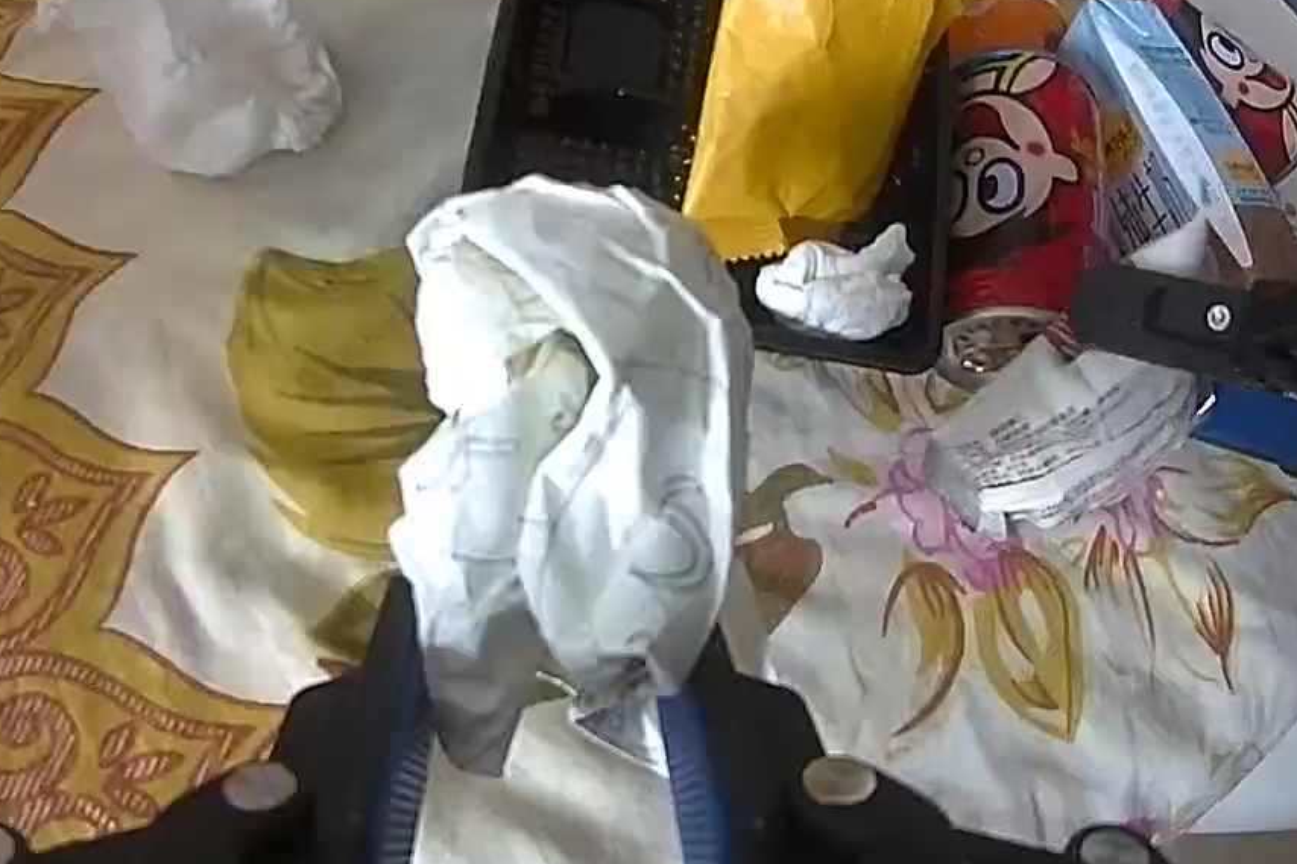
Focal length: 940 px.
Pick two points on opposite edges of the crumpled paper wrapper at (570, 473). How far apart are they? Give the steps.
True span ~ 5.6 cm
Edge pixels: (558, 680), (587, 187)
Span in the image = sqrt((587 - 558)**2 + (680 - 187)**2) = 494 px
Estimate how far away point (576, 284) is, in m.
0.10
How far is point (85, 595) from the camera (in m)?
0.18
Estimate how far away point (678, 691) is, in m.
0.10
